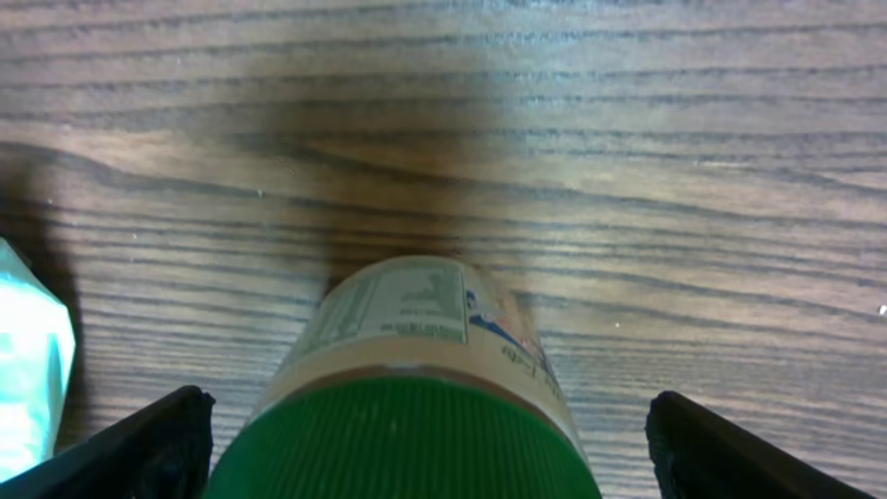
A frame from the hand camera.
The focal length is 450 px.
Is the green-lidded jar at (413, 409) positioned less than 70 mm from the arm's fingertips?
Yep.
